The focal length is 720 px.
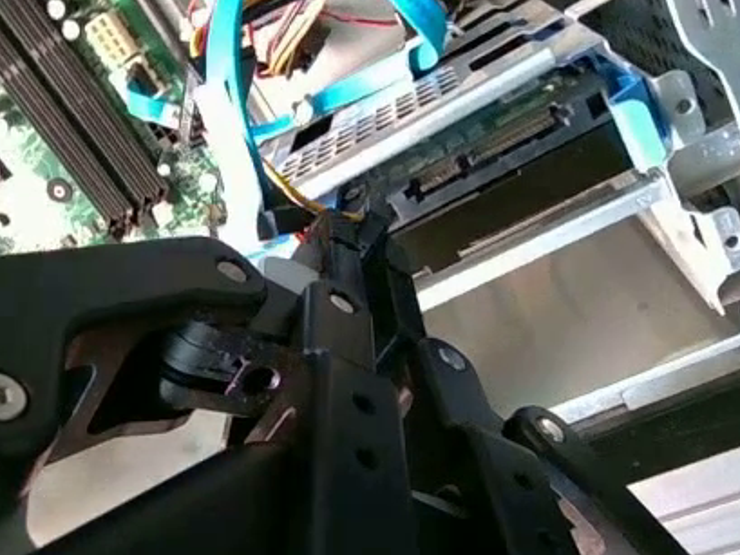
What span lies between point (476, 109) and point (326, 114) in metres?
0.083

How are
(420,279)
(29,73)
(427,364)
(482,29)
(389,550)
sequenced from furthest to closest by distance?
(29,73)
(482,29)
(420,279)
(427,364)
(389,550)

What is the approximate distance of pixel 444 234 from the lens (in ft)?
0.600

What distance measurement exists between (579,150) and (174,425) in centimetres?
11.5

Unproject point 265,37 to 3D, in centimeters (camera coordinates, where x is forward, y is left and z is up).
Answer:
(28.0, 4.1, 9.4)

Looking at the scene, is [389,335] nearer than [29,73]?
Yes

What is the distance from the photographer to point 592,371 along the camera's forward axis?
227 millimetres

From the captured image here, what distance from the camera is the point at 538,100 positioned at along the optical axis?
17.3 cm

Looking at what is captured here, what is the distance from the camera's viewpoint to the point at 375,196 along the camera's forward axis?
7.08 inches

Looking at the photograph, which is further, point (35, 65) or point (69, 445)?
point (35, 65)

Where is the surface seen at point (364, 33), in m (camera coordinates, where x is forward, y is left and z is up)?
(0.303, 0.003, 0.101)

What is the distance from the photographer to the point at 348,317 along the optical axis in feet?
0.386

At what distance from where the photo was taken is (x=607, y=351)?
0.230m

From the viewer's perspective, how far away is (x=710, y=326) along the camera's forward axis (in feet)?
0.662

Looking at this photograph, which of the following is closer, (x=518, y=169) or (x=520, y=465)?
(x=520, y=465)

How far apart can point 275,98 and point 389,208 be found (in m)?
0.153

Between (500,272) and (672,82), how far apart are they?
5.8 centimetres

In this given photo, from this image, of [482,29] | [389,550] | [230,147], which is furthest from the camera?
[482,29]

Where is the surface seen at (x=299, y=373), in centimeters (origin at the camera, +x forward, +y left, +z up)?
(9.9, 1.0, -1.3)

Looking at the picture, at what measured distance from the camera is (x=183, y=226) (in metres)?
0.333

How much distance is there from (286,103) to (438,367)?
0.214 meters

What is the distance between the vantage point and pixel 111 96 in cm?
30.2

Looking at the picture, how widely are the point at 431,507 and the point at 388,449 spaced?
11mm
